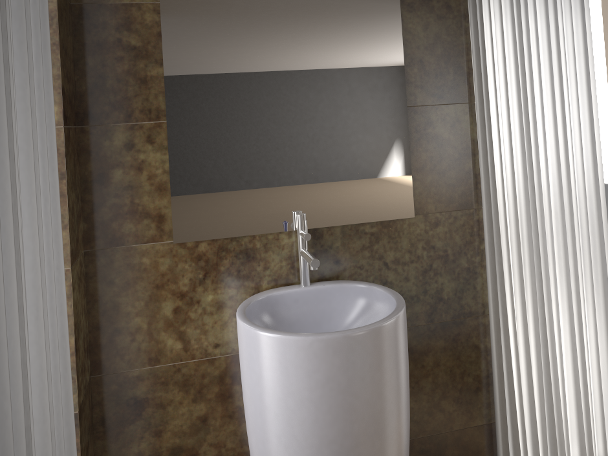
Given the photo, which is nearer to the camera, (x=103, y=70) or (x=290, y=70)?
(x=103, y=70)

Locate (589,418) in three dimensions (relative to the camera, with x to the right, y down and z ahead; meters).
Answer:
(0.97, 0.63, 2.08)

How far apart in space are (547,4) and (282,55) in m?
0.95

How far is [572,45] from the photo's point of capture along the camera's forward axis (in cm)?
186

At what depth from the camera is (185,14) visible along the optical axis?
1.59 metres

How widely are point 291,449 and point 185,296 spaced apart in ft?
1.74

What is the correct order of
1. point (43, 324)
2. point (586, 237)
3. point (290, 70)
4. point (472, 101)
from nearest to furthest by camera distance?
point (43, 324) → point (290, 70) → point (472, 101) → point (586, 237)

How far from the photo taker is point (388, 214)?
1837mm

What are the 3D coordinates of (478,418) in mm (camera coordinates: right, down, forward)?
(579, 614, 2035)

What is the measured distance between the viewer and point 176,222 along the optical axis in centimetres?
169

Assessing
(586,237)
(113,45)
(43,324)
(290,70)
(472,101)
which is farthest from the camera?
(586,237)

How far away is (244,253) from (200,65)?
23.1 inches

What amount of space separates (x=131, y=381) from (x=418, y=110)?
1196 mm

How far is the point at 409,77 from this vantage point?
1785mm

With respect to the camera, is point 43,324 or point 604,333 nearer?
point 43,324

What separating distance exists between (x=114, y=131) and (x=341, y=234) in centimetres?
77

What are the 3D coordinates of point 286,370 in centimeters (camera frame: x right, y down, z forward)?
(-4, 33, 142)

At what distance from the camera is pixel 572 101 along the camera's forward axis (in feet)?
6.25

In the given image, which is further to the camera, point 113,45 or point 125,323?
point 125,323

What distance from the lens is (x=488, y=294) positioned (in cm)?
195

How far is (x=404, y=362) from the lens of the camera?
5.03 ft

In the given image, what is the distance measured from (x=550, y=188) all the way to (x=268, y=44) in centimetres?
110

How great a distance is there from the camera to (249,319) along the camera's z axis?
1647 millimetres
